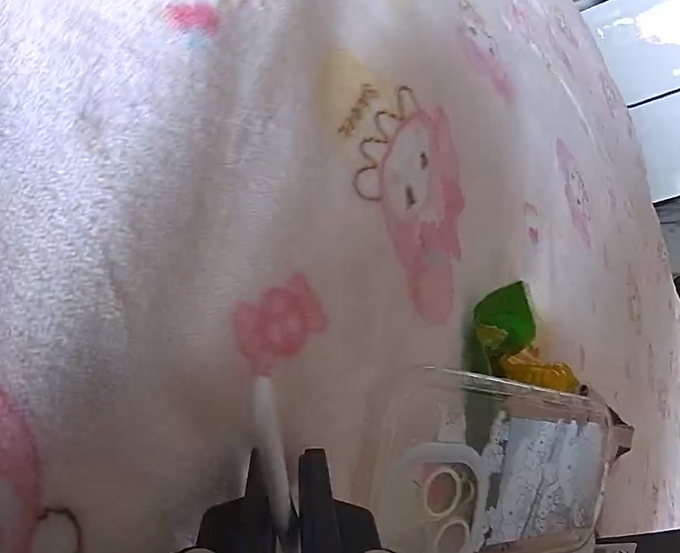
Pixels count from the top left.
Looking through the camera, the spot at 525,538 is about 0.181 m away.
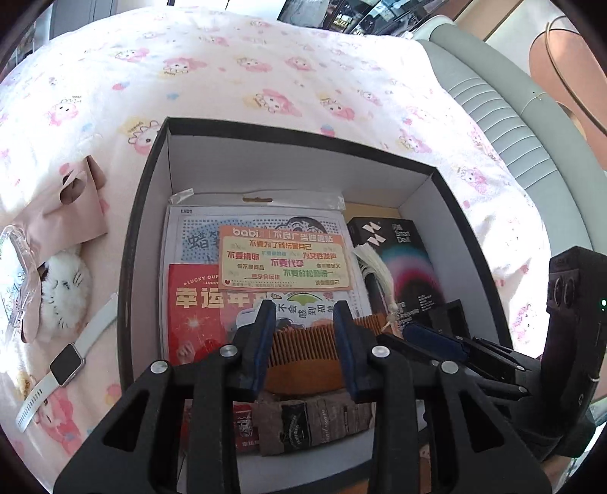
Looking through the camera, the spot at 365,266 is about 0.215 m away.
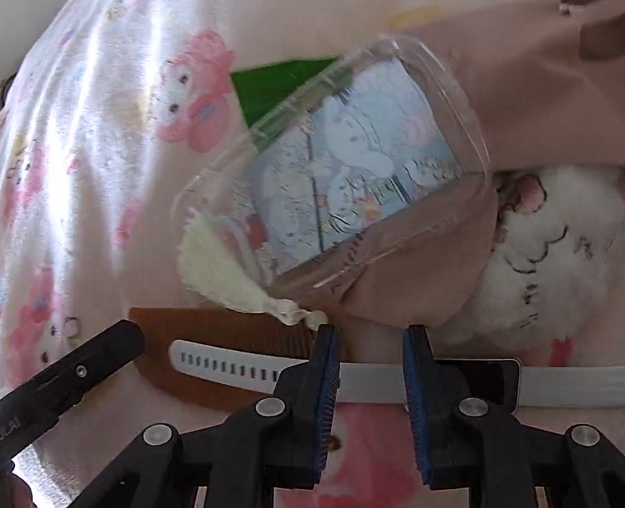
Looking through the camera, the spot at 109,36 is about 0.275 m away.
